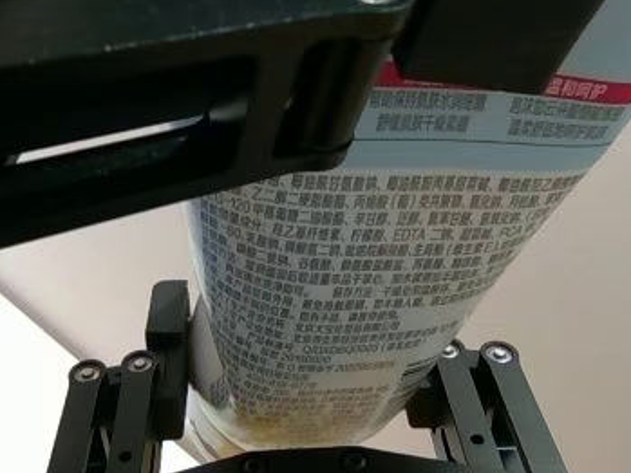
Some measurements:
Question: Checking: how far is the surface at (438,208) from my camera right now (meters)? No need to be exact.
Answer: About 0.10 m.

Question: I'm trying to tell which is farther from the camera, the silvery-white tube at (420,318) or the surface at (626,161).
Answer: The surface at (626,161).

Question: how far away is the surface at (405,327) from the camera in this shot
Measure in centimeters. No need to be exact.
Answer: About 12 cm.

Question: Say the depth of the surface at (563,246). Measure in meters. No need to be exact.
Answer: About 0.35 m.

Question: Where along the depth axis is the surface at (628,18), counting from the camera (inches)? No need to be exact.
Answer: About 3 in.

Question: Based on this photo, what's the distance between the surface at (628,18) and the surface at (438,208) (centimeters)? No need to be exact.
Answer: About 3 cm.

